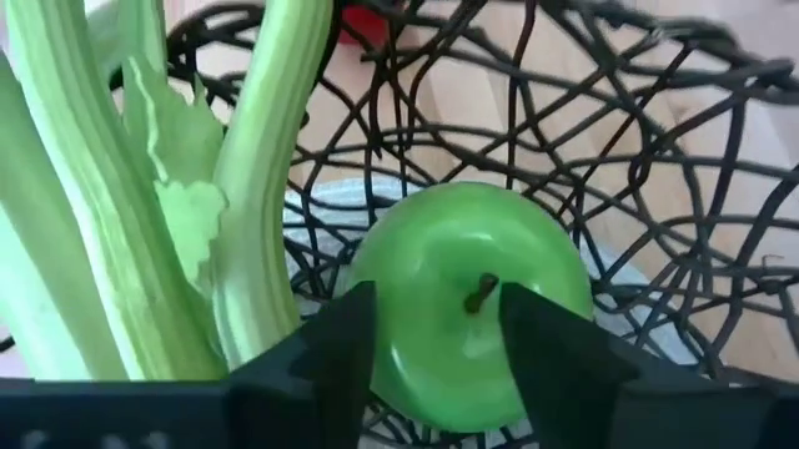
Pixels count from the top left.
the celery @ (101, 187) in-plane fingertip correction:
7.3 centimetres to the left, 3.5 centimetres up
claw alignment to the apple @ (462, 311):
0.7 centimetres to the right, 0.6 centimetres down
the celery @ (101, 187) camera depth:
8.4 centimetres
